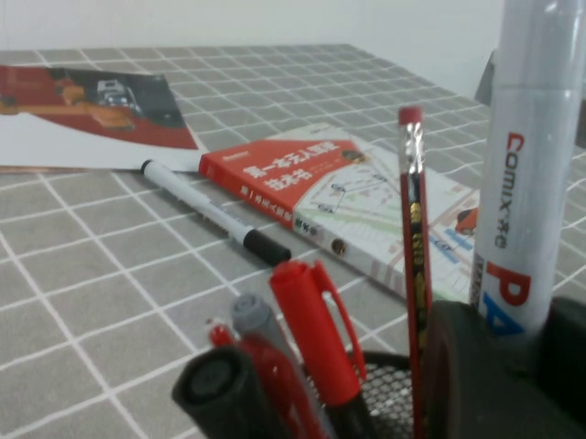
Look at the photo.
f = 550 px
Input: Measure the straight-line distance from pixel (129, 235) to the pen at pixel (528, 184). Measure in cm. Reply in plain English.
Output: The estimated distance from the pen at pixel (528, 184) to pixel (129, 235) is 29.8 cm.
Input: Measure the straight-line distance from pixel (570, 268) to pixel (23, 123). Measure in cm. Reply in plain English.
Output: The estimated distance from pixel (23, 123) to pixel (570, 268) is 44.6 cm.
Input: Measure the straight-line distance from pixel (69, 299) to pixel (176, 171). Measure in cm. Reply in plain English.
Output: The estimated distance from pixel (176, 171) to pixel (69, 299) is 16.6 cm.
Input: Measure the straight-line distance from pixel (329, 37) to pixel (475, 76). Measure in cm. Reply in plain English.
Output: The estimated distance from pixel (475, 76) to pixel (329, 37) is 47.0 cm.
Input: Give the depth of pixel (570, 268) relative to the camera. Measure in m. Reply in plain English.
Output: The z-distance from the camera to pixel (570, 268) is 0.430 m.
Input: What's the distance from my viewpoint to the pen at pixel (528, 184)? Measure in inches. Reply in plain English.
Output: From the lens, the pen at pixel (528, 184) is about 3.9 in away.
